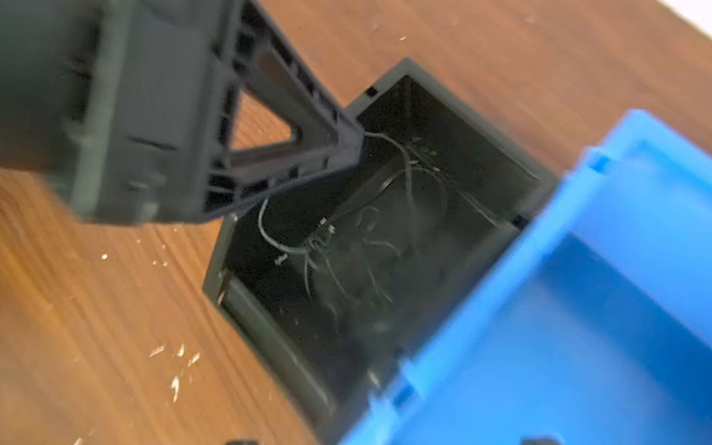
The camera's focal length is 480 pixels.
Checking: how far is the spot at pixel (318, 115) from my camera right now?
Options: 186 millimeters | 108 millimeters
186 millimeters

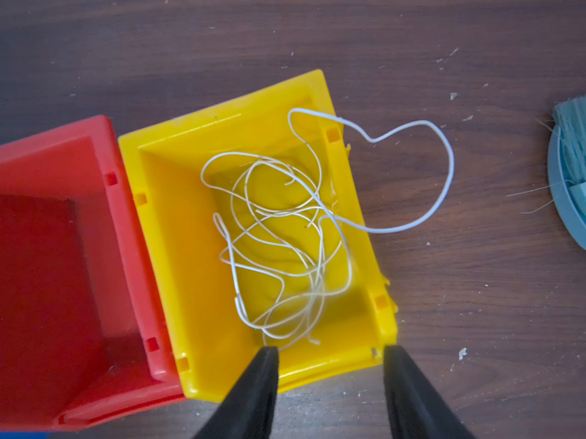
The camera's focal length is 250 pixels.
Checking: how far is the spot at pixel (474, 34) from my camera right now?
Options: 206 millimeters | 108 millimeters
206 millimeters

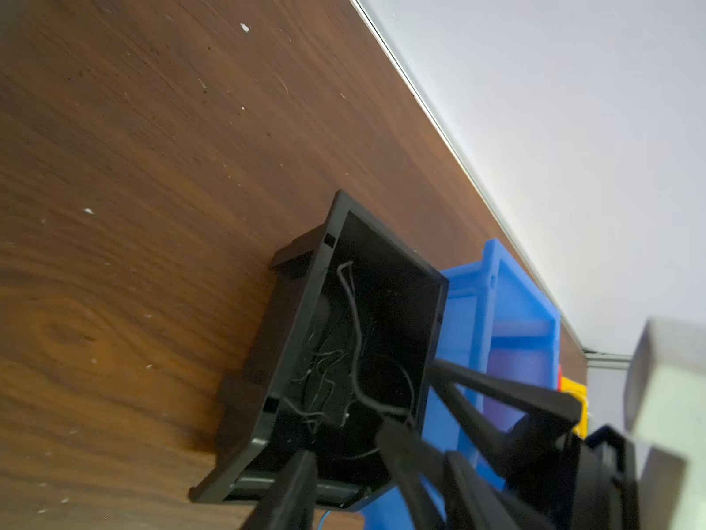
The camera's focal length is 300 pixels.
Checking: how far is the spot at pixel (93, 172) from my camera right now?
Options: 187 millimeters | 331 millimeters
187 millimeters

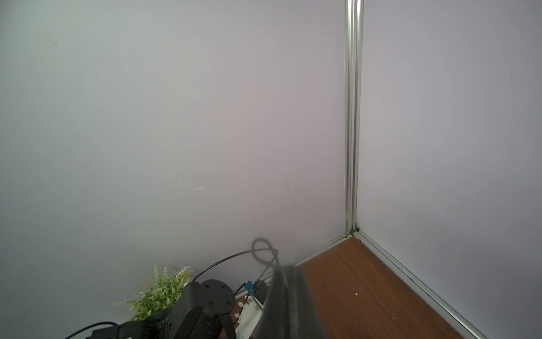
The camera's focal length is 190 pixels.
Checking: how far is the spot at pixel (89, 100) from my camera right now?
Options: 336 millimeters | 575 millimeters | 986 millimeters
336 millimeters

